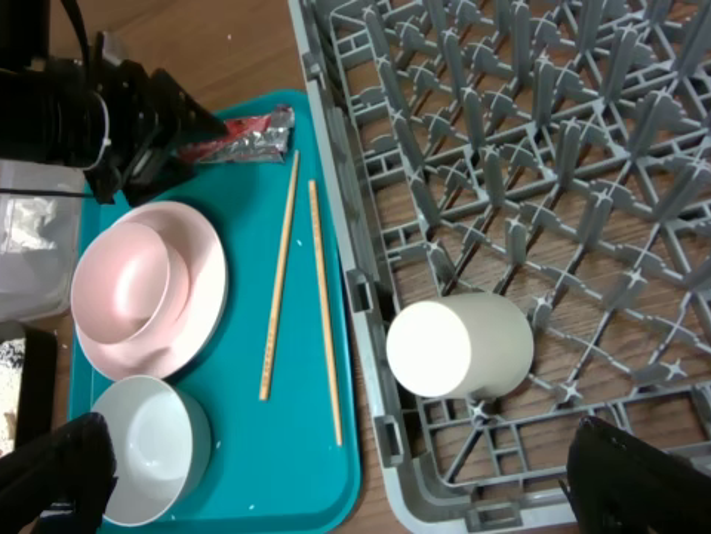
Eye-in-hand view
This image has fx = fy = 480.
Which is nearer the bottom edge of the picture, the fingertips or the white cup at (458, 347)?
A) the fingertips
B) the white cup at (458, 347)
A)
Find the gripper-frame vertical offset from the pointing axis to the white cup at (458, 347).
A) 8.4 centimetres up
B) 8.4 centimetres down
B)
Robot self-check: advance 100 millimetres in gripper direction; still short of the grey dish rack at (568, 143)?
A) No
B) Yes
B)
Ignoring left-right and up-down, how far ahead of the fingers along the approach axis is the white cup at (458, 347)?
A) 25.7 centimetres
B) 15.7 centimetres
B)
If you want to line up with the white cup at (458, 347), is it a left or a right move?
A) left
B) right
B)
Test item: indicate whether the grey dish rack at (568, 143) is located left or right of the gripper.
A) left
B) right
B)
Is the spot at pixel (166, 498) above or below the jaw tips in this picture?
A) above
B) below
B)
